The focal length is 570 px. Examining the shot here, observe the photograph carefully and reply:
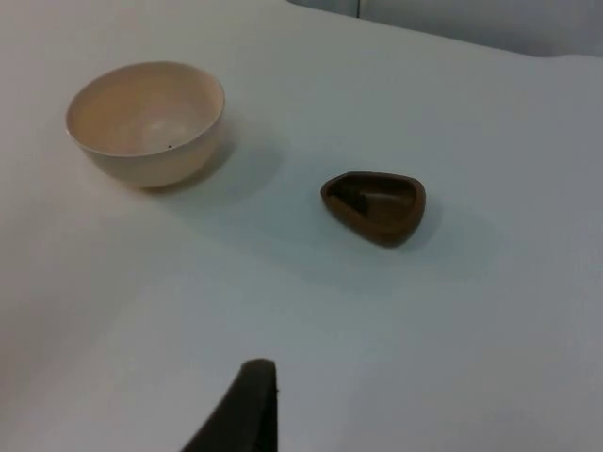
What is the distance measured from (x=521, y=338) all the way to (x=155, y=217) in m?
0.331

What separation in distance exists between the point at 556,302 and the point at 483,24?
426mm

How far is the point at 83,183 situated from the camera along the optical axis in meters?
0.571

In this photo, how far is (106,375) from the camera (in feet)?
1.415

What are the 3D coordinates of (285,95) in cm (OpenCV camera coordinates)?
(-1.8, -16.6, 64.8)

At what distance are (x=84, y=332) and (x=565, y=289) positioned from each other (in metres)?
0.383

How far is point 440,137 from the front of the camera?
589 millimetres

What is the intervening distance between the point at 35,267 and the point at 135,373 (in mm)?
150

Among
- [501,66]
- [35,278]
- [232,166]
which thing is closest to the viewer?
[35,278]

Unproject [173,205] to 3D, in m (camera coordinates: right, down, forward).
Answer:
(-0.120, -0.035, 0.545)

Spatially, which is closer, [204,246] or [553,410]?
[553,410]

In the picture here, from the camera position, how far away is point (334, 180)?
53.2cm

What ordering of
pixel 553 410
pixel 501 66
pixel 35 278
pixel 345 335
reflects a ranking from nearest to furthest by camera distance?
pixel 553 410 < pixel 345 335 < pixel 35 278 < pixel 501 66

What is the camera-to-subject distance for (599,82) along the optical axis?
63.6 centimetres

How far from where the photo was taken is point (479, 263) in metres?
0.482

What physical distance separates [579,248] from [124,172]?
40.1 centimetres

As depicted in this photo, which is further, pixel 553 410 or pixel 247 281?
pixel 247 281

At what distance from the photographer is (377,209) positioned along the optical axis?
1.703 ft

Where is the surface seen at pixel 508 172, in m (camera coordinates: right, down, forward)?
(0.198, -0.066, 0.550)

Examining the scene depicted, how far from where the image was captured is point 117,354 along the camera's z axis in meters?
0.443

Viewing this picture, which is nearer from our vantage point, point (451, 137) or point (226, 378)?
point (226, 378)

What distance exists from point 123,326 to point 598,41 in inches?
24.51

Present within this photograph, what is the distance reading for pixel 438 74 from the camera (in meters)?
0.661
